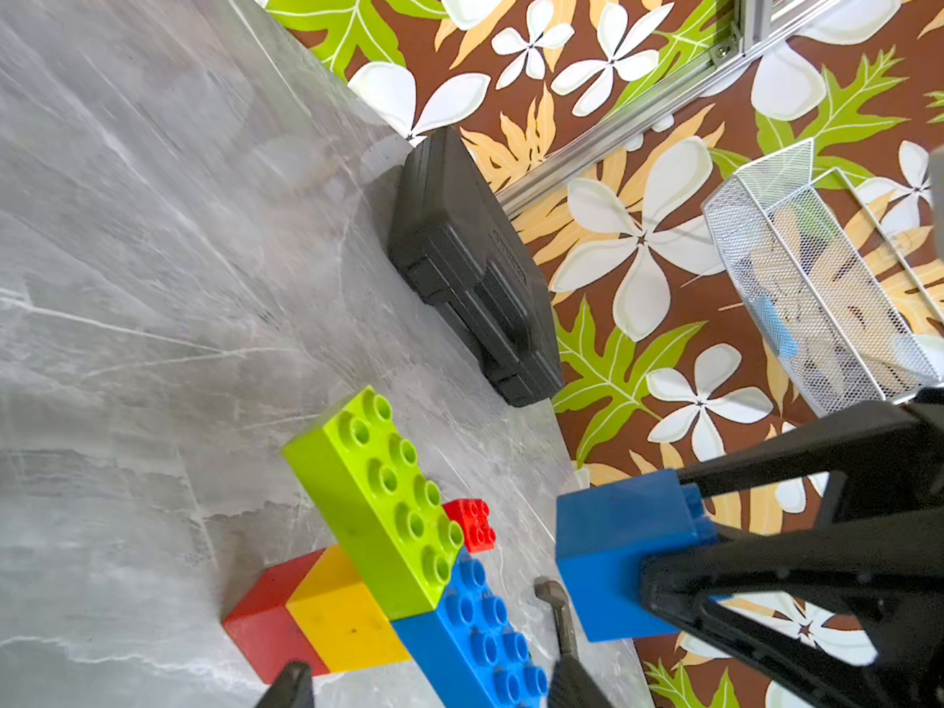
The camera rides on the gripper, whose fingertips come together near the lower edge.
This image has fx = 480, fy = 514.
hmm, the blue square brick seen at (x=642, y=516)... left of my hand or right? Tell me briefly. Right, as far as I can tell.
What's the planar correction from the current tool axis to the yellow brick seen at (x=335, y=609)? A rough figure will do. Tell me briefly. It's 3 cm to the left and 4 cm down.
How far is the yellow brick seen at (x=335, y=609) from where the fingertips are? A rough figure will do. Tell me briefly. Something like 8 cm.
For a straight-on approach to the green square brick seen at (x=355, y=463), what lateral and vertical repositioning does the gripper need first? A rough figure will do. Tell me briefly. Approximately 2 cm to the left and 1 cm up.
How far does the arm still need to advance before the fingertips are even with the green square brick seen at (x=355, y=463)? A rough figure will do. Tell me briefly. The green square brick seen at (x=355, y=463) is 6 cm ahead.
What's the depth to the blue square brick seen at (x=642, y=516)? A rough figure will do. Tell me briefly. 14 cm from the camera.
